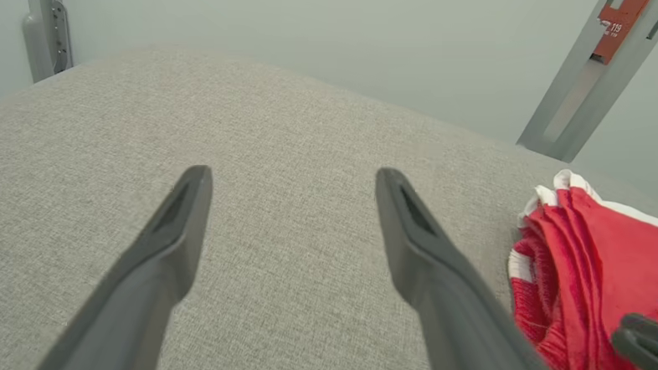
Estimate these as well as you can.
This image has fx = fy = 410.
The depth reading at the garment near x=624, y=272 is 23.7 centimetres.
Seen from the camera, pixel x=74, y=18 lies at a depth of 81.2 centimetres.
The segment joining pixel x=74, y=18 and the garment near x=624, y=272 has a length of 100.9 centimetres.
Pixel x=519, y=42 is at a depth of 65.9 centimetres.
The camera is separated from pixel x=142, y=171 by 27.4 centimetres.
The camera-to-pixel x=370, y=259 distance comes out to 25.9 centimetres.
